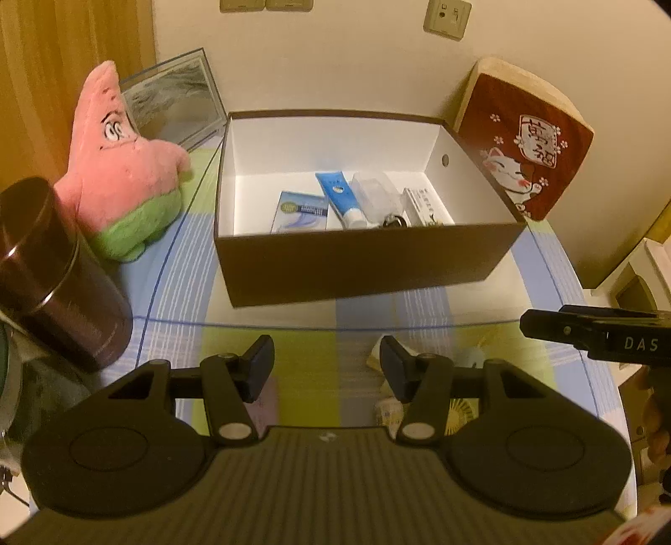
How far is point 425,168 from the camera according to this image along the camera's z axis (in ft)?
1.740

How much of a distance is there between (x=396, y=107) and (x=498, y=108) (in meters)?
0.243

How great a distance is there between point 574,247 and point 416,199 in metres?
1.003

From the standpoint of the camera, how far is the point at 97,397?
0.061 metres

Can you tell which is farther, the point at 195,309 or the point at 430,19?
the point at 430,19

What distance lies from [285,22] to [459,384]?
0.610 m

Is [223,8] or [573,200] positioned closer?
[223,8]

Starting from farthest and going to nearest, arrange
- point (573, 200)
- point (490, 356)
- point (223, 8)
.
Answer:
point (573, 200), point (223, 8), point (490, 356)

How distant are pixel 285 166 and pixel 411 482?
486 millimetres

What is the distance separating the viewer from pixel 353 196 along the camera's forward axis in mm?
460

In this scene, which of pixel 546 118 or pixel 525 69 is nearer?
pixel 546 118

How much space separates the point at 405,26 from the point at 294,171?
36.3 centimetres

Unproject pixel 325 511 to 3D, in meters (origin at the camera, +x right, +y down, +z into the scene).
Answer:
(0.000, 0.040, 0.040)

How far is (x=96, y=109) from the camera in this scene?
0.854ft

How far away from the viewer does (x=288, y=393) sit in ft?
0.961

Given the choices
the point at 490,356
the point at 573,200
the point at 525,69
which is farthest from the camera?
the point at 573,200

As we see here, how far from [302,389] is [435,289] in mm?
212

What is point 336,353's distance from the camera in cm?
32.5

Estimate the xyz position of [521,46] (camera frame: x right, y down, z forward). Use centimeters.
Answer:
(41.3, -46.9, 44.5)

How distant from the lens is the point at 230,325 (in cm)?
32.8

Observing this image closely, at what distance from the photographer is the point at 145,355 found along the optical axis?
29.2 centimetres

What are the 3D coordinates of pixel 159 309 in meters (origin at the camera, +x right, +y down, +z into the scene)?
(-0.196, 0.051, 0.326)

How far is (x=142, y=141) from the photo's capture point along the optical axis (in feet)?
1.024
